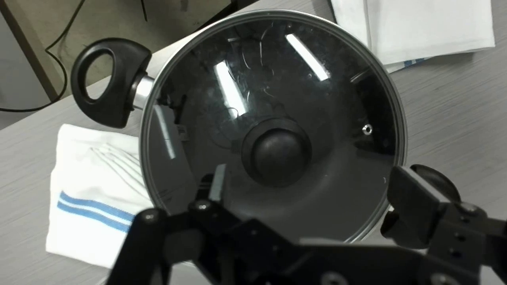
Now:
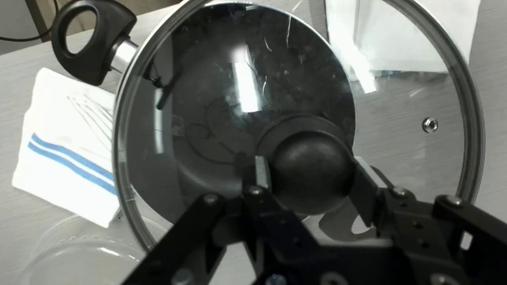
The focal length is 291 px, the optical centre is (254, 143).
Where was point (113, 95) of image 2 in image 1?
[136, 137]
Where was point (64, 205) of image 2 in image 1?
[101, 261]
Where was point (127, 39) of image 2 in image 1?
[145, 75]
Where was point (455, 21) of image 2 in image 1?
out of view
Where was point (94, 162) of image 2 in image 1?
[127, 210]
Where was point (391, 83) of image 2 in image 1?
[416, 73]
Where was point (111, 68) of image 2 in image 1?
[133, 107]
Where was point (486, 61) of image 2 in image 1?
out of view
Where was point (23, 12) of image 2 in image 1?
[34, 84]
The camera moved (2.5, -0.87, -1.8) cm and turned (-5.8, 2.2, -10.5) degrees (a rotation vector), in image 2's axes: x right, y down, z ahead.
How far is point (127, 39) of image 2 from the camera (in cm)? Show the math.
Same point in image 1: (145, 75)
Lens distortion: small
Corrected for the turn = (145, 75) rotated by (5.8, -2.2, 10.5) degrees = (146, 21)
Disparity in x = 146 - 127 = 19 px
Pixels from centre = 146 - 254 = -108 px
Depth = (focal length * move right - pixels from centre * move ahead) / disparity = (291 * 2.5 - (-108) * (-1.8)) / 19 = (727.5 - 194.4) / 19 = 533.1 / 19 = 28.1 cm
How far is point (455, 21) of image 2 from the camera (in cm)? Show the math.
Same point in image 1: out of view, so can't triangulate
Depth by eye ≈ 35.7 cm
